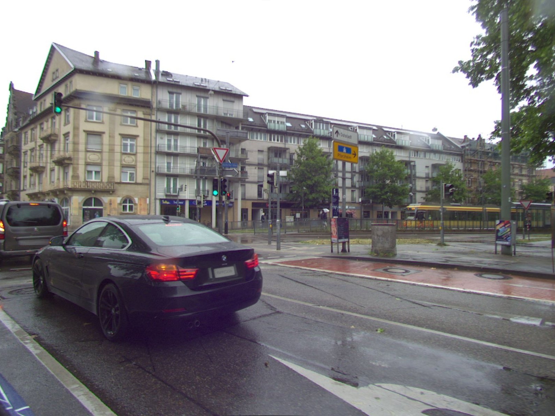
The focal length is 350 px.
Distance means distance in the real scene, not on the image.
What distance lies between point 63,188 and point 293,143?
34.5 metres

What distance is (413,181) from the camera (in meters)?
70.0

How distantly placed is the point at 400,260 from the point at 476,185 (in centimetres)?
7798

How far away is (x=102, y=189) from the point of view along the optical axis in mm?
41264

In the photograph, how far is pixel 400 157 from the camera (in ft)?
225

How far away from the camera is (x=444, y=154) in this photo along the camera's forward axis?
74049mm

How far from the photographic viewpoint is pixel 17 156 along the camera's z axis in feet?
187

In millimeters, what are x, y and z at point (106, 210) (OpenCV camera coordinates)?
(-20842, 338, 41689)

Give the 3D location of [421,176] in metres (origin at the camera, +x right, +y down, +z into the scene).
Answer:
(28.84, -6.20, 70.34)

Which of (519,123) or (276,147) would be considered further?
(276,147)

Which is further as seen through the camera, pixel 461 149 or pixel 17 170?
pixel 461 149

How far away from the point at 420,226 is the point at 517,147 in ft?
45.3

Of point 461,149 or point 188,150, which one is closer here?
point 188,150

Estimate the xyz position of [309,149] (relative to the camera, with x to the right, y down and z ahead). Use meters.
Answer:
(4.93, -8.73, 53.37)

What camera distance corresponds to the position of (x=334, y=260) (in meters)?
11.6

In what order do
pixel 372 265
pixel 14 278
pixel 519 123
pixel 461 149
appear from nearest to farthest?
pixel 14 278
pixel 372 265
pixel 519 123
pixel 461 149

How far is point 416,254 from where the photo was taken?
40.0 ft

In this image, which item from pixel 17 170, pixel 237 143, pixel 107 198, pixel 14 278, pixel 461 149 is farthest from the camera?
pixel 461 149

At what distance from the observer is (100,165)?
41614 millimetres

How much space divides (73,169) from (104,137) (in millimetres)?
5106

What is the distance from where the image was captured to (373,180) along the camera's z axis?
195 ft

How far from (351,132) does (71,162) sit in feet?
129

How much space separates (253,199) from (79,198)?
24313 millimetres
